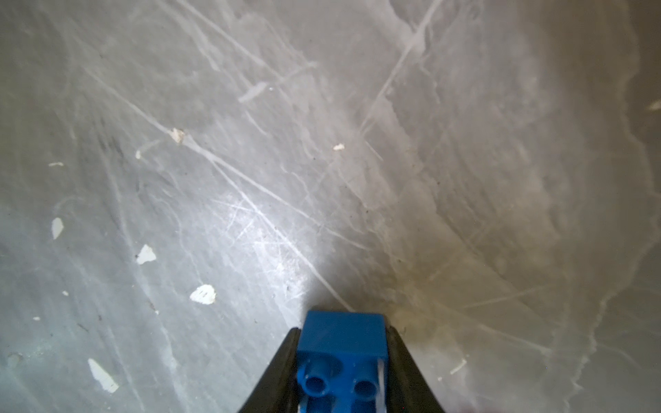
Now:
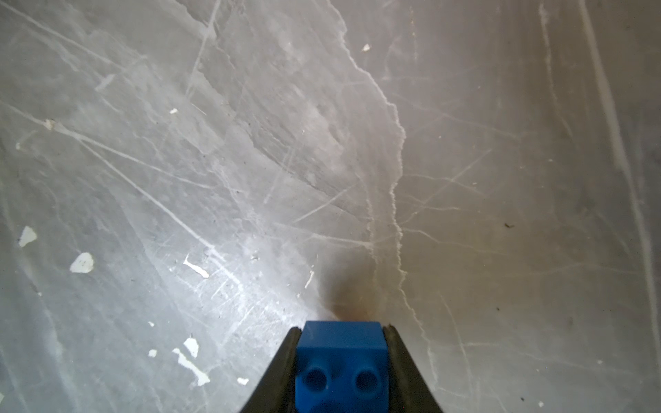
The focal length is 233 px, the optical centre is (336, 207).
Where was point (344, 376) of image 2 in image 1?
moved
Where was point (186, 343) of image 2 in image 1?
hidden
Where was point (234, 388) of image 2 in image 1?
out of view
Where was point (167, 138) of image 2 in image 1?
[324, 180]
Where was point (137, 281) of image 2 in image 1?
[260, 324]
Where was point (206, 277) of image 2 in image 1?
hidden
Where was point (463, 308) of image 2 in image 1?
out of view
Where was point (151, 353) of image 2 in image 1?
hidden
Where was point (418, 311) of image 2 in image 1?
out of view
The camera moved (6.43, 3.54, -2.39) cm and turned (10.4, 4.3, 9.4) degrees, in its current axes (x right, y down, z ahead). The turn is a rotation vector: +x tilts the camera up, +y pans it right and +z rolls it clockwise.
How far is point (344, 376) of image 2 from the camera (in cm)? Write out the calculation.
Same point in image 1: it moved, so can't triangulate
Depth by eye ≈ 7.2 cm
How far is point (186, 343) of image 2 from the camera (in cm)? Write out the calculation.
Same point in image 1: hidden, so can't triangulate
Depth by eye ≈ 11.2 cm
